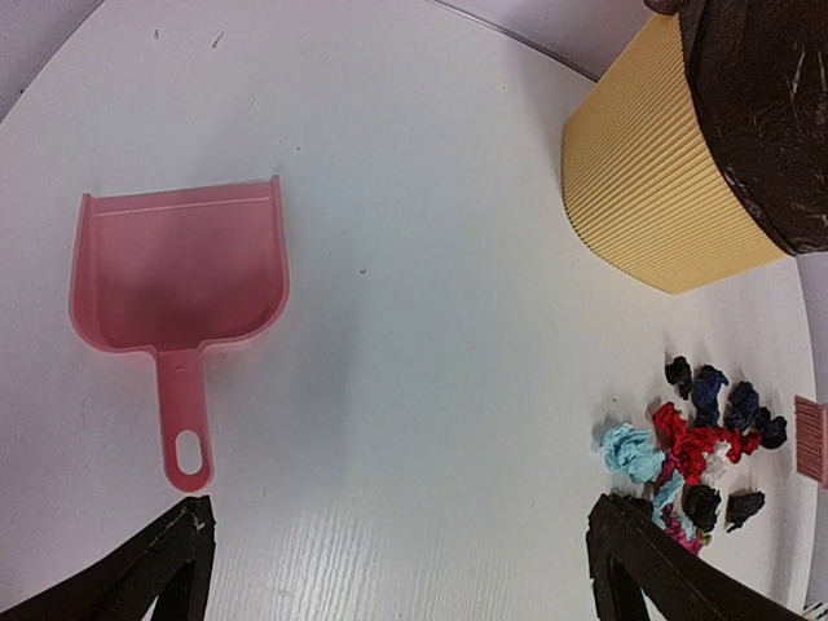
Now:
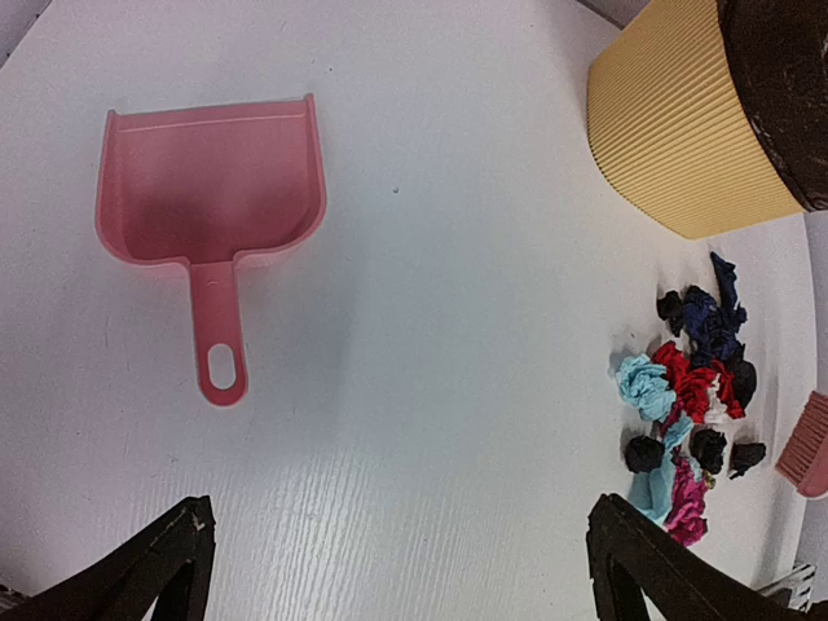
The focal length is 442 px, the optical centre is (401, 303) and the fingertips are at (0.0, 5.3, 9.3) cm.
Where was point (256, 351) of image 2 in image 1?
[224, 437]
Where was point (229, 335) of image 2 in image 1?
[195, 422]
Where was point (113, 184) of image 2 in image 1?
[86, 270]
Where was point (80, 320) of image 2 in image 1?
[56, 405]
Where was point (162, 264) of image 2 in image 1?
[131, 352]
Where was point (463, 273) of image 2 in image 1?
[433, 352]
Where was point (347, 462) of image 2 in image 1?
[318, 541]
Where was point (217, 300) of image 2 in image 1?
[183, 387]
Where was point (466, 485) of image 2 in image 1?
[441, 562]
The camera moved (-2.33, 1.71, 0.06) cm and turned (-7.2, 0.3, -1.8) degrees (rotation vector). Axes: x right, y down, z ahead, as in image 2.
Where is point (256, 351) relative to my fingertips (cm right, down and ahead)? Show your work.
Same point in image 1: (224, 437)
Lens distortion: too large to triangulate
Depth by eye: about 25.0 cm
Right of the camera: about -8.5 cm
Down from the camera: about 2.8 cm
Offset = (right, down, depth) - fingertips = (-8.5, 2.8, 25.0) - (0.0, 5.3, 9.3) = (-8.5, -2.5, 15.7) cm
Would the fingertips close on that exact spot? no
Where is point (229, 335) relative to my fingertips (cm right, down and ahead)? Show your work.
Same point in image 1: (195, 422)
Lens distortion: too large to triangulate
Depth by eye: about 21.5 cm
Right of the camera: about -8.8 cm
Down from the camera: about 1.7 cm
Offset = (right, down, depth) - fingertips = (-8.8, 1.7, 21.5) - (0.0, 5.3, 9.3) = (-8.8, -3.6, 12.2) cm
Would the fingertips close on that exact spot? no
